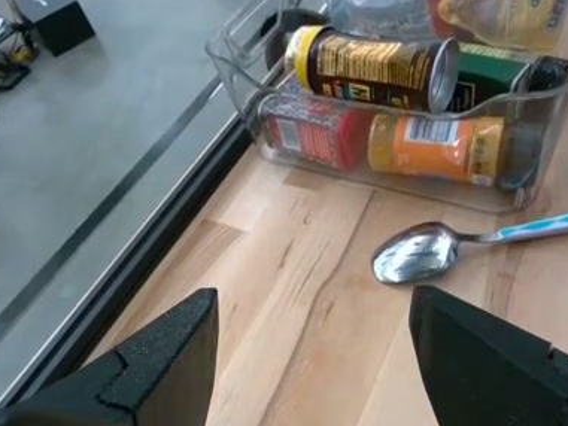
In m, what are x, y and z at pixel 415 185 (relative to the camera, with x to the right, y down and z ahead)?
(0.095, -0.020, 0.354)

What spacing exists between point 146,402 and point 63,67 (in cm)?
301.4

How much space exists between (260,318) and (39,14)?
3.001 meters

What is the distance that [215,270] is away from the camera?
0.355 m

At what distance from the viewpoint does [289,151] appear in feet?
1.317

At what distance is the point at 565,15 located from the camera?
16.35 inches

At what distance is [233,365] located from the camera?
30.1 cm

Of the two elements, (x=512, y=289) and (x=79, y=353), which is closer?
(x=512, y=289)

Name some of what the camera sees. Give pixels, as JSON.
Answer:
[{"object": "clear bin", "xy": [543, 158]}]

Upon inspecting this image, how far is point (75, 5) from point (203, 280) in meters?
2.898

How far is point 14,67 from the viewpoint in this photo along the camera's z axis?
8.898ft

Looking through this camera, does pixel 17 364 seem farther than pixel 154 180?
No

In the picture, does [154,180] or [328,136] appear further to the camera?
[154,180]

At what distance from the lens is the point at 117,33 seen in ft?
9.291

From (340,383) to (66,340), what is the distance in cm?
18.6

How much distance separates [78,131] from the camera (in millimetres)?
2211

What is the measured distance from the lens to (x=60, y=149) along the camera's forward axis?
7.043 ft

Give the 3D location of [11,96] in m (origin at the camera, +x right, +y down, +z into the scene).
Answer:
(-1.495, -0.641, 2.602)
